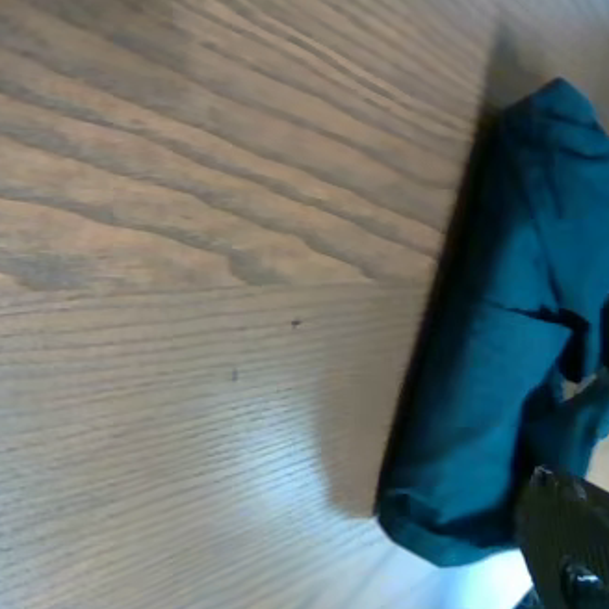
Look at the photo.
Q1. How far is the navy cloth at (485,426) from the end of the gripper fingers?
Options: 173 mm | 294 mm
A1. 294 mm

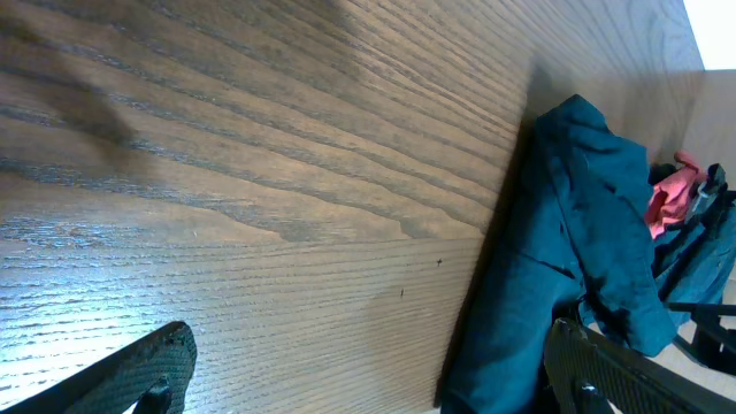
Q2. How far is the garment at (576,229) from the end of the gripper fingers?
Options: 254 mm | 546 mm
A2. 254 mm

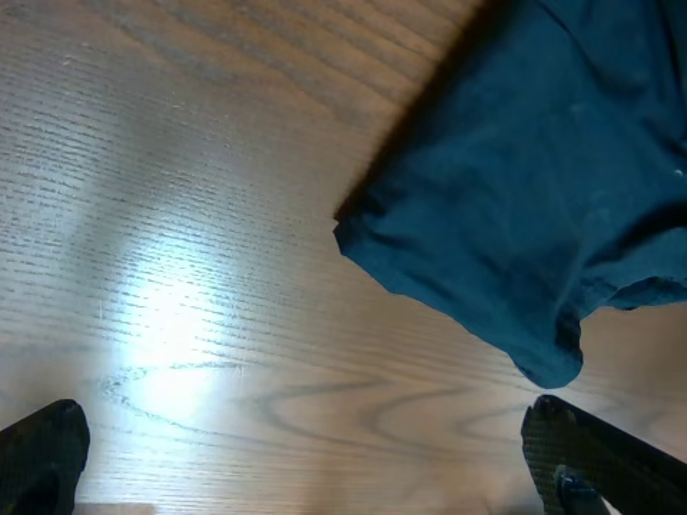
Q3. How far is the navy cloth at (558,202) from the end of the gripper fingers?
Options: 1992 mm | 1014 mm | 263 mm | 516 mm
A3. 263 mm

